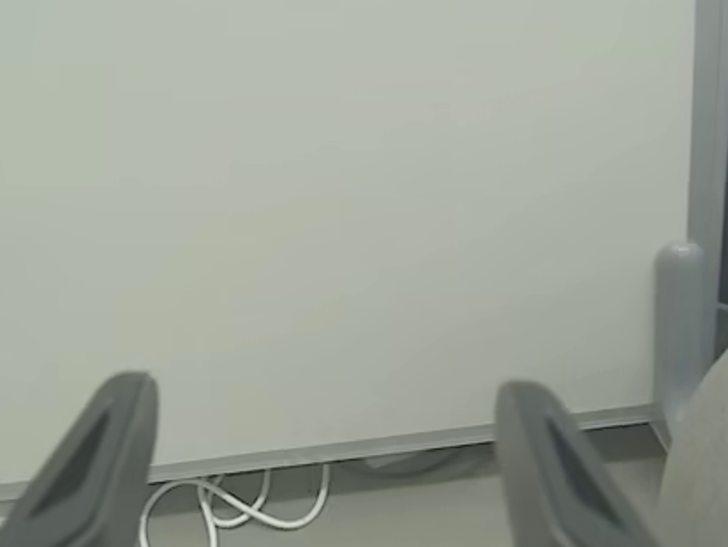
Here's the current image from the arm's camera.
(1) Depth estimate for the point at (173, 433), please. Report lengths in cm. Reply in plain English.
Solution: The point at (173, 433) sits about 80.0 cm away.
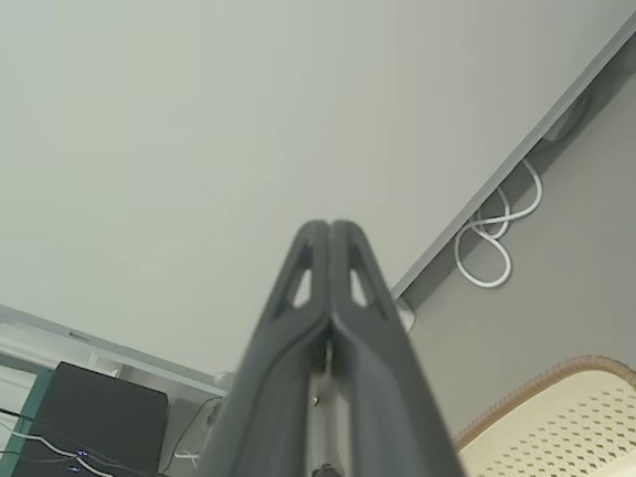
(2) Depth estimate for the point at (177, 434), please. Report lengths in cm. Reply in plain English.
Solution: The point at (177, 434) sits about 203.3 cm away.
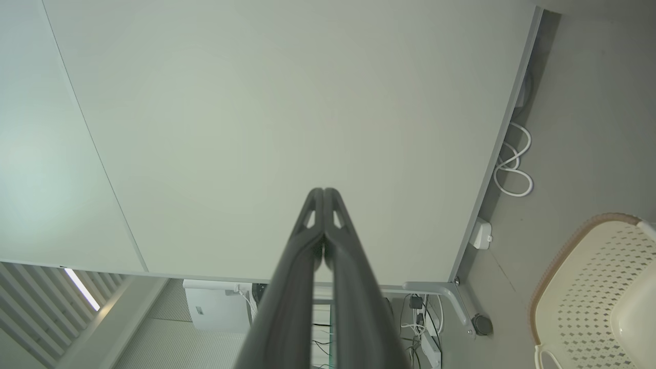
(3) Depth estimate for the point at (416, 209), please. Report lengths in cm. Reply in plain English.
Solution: The point at (416, 209) sits about 77.0 cm away.
